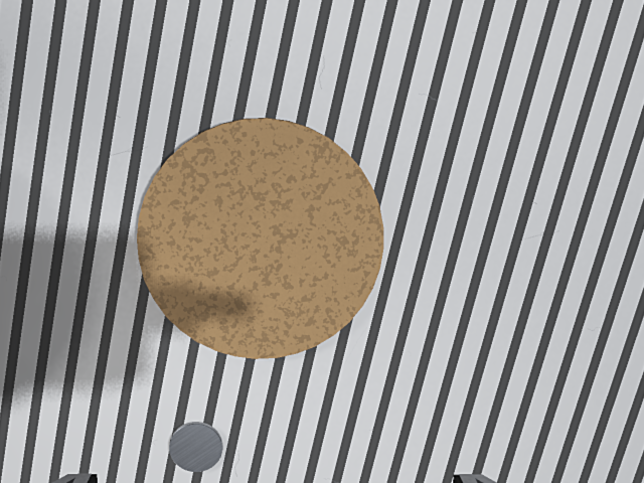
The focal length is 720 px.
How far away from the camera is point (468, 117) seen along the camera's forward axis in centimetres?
26.3

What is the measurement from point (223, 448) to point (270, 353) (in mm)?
46

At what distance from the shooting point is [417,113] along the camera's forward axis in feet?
0.857

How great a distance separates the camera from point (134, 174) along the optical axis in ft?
0.844

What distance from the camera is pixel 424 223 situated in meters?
0.271

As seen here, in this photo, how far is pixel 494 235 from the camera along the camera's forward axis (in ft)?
0.900

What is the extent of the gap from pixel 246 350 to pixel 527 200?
119mm

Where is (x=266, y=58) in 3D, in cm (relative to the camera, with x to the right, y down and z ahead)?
(-2.0, -6.4, 25.2)

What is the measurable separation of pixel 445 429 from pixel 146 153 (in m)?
0.159

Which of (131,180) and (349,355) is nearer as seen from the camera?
(131,180)

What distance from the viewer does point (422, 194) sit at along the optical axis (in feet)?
0.880

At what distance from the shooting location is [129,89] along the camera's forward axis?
250 mm

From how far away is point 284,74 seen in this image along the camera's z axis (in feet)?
0.833

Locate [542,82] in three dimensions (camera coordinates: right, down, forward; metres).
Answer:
(0.079, -0.057, 0.263)

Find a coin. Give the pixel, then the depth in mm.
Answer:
(195, 447), 282 mm

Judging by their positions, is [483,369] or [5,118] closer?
[5,118]

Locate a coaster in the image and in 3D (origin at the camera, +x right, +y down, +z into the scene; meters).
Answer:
[260,237], at (-0.023, -0.001, 0.262)

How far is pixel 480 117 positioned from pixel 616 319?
0.097 metres
